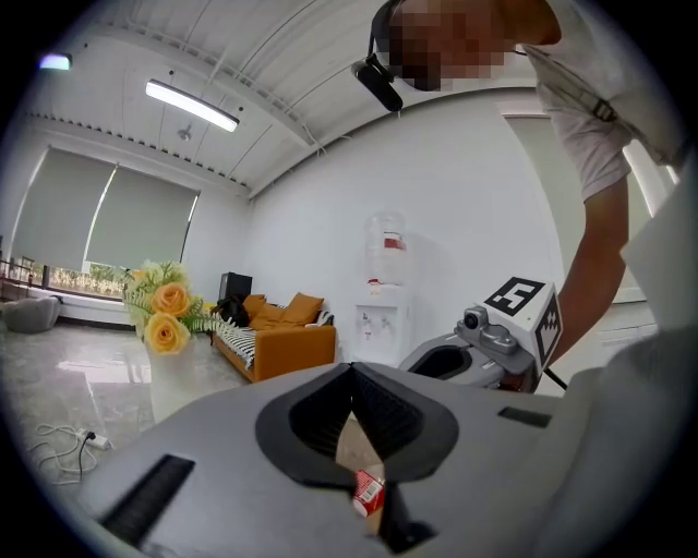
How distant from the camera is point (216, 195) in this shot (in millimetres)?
2561

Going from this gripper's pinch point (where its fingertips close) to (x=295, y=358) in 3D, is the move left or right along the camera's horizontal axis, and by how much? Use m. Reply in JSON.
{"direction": "left", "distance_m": 0.381}

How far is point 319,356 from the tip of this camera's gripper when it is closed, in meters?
1.257

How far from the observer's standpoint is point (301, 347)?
1.077m

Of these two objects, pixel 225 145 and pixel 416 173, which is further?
pixel 225 145

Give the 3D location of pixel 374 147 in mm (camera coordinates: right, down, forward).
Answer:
(264, -1406, 1489)

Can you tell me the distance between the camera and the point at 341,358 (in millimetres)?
1325

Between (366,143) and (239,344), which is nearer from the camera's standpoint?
(239,344)

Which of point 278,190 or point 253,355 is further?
point 278,190

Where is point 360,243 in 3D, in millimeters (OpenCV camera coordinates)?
(90, -298, 1397)

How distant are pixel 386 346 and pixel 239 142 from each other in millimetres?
3256

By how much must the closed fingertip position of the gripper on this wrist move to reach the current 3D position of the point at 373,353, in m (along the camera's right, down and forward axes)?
(0.123, 0.370, 0.757)

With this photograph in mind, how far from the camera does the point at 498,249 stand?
808 mm

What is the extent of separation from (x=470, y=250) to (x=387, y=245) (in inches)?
21.75

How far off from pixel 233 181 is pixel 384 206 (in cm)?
337.6

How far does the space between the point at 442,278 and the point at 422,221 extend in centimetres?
44.2

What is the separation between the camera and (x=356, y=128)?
1.561 m

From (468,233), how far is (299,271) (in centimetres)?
162.9

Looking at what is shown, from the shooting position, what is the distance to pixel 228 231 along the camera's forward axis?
2.800 m

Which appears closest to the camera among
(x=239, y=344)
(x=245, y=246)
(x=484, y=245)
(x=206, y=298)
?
(x=484, y=245)

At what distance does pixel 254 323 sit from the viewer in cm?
167.1

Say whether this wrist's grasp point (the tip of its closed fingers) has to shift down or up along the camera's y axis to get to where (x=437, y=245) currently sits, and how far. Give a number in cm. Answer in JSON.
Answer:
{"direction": "up", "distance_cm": 27.5}

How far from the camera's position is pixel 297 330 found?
106.7 cm

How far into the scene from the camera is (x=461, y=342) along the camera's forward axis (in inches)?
6.46

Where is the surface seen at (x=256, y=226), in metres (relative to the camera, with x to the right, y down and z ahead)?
(-1.748, -0.978, 2.780)

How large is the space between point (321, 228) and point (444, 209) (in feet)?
3.936

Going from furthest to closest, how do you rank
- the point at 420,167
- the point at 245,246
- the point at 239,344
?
the point at 245,246 > the point at 420,167 > the point at 239,344
